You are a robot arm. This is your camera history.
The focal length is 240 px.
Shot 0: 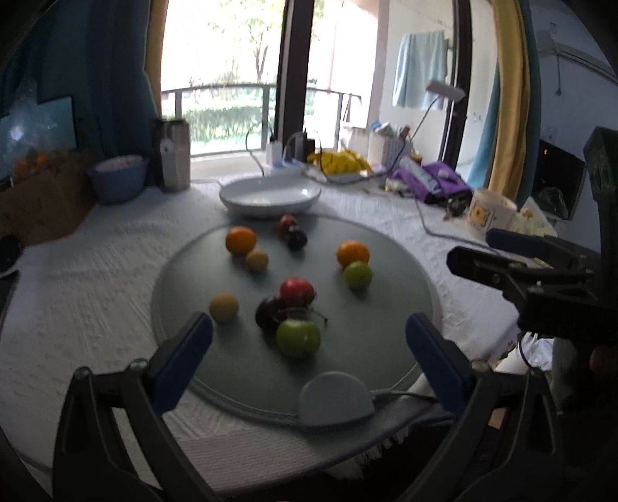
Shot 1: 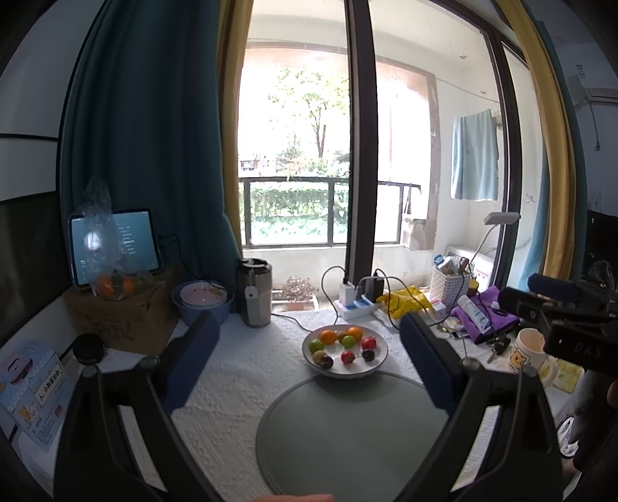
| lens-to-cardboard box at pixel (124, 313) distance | 356 mm |
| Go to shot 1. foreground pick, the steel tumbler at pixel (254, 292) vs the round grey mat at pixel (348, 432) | The round grey mat |
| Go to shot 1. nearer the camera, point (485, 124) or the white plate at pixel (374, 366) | The white plate at pixel (374, 366) |
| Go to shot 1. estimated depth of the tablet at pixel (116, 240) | 388 mm |
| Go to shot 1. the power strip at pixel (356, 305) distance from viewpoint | 631 mm |
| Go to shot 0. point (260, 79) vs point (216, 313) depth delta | 1411 mm |
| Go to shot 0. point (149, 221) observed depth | 331 mm |
